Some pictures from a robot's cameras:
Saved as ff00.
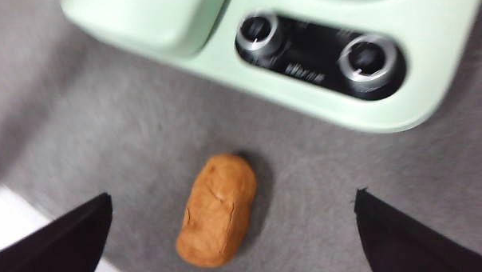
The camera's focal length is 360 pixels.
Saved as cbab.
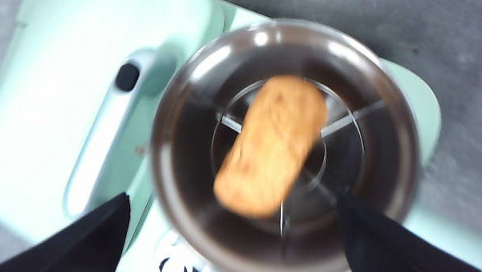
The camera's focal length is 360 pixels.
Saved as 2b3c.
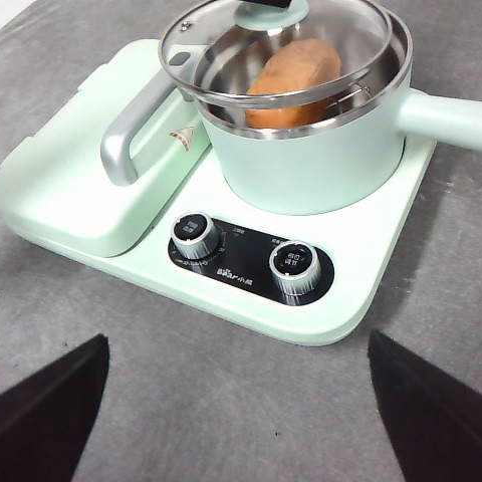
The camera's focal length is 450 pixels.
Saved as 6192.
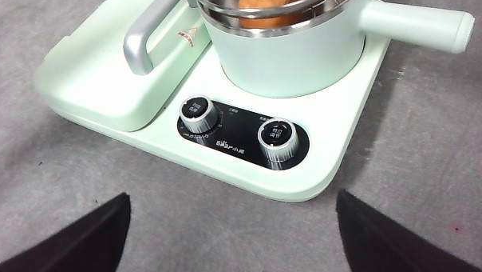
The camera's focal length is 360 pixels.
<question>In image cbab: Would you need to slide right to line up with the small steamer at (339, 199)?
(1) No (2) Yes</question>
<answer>(2) Yes</answer>
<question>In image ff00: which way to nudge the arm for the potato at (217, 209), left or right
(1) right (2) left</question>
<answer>(2) left</answer>
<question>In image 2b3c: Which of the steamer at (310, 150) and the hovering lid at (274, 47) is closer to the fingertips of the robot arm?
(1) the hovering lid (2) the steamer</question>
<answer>(2) the steamer</answer>
